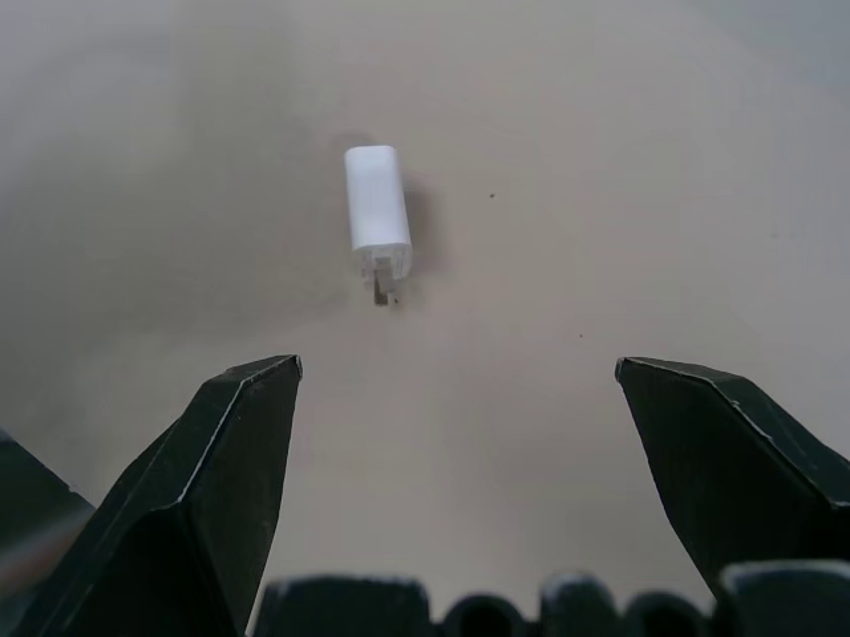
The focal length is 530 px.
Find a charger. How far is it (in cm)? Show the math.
Pixel: (376, 214)
Opposite edges: (369, 146), (388, 304)
Size in pixels = sqrt((388 - 369)**2 + (304 - 146)**2) = 159 px
Physical size ~ 6.8 cm
Distance from the camera = focal length * physical size / size in pixels = 530 * 6.8 / 159 = 22.7 cm
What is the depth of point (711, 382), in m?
0.075
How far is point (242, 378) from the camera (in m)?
0.078
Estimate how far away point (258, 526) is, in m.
0.076
